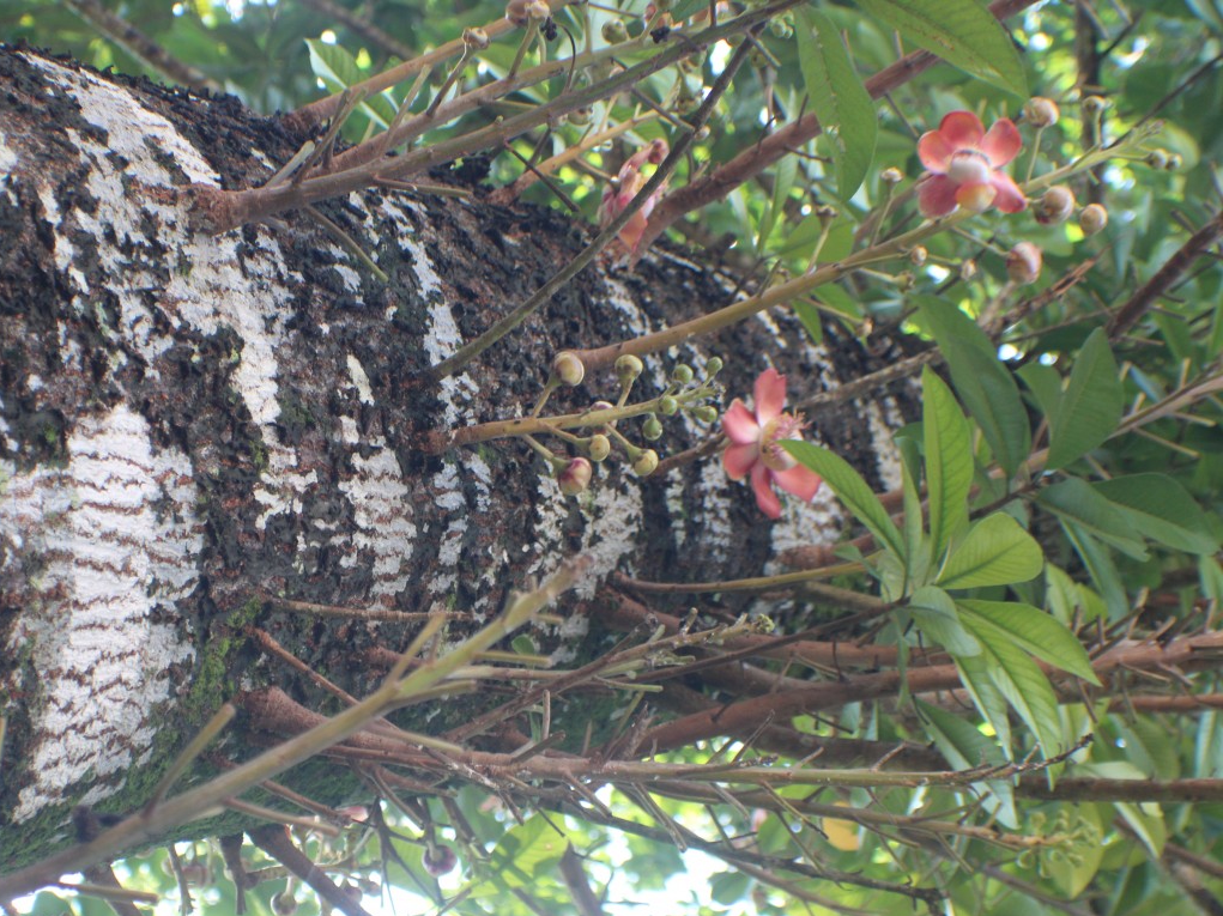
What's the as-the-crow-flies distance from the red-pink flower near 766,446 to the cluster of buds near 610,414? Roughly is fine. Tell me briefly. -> Roughly 7 inches.
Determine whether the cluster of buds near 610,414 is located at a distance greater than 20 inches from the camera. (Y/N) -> Y
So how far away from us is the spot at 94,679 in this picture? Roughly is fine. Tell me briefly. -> Looks like 27 inches.
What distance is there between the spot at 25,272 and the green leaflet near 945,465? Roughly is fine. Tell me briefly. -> They're about 21 inches apart.
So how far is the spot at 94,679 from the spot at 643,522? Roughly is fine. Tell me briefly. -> It's about 16 inches.
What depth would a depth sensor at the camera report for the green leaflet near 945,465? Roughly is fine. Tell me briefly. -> The camera is 34 inches from the green leaflet near 945,465.
